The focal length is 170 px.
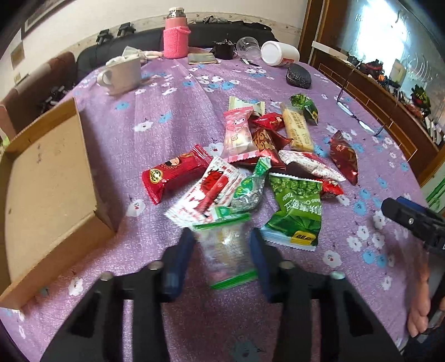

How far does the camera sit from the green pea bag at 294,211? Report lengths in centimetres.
Depth: 11.5 cm.
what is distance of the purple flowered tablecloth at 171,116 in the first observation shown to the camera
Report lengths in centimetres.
Looks like 20.5 cm.
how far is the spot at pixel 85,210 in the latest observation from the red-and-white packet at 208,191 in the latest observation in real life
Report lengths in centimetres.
Around 9.7 cm.
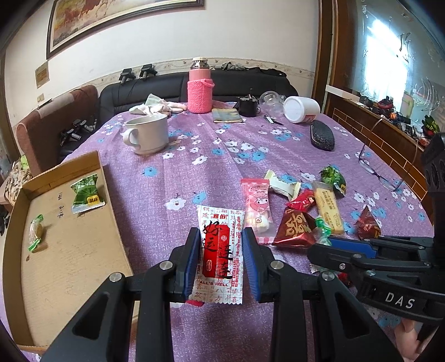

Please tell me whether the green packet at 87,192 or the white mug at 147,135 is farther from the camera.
That would be the white mug.
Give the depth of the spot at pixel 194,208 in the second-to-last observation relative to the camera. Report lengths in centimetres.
Depth: 13.5 cm.
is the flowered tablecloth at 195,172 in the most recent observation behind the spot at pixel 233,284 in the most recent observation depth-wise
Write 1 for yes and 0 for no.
1
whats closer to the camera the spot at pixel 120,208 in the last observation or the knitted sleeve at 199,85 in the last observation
The spot at pixel 120,208 in the last observation, by the look of it.
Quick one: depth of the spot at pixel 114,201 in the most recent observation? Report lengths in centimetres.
Depth: 21.3 cm.
